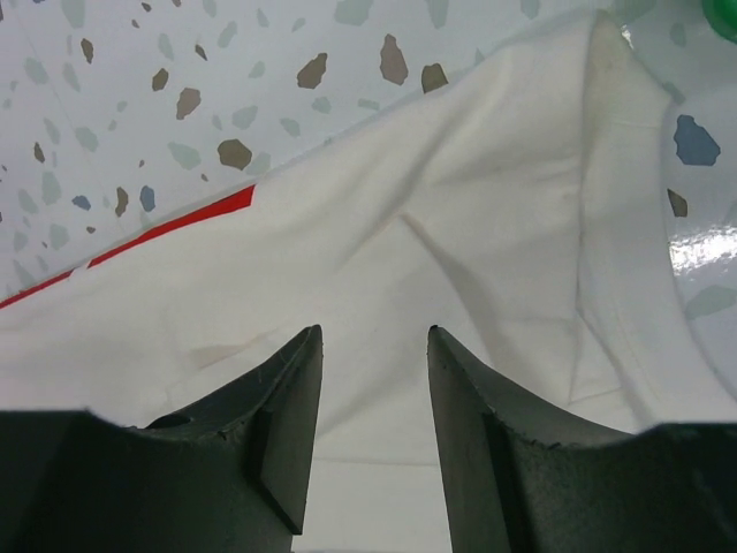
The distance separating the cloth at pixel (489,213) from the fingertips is 90 mm.
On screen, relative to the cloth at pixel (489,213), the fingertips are lower.
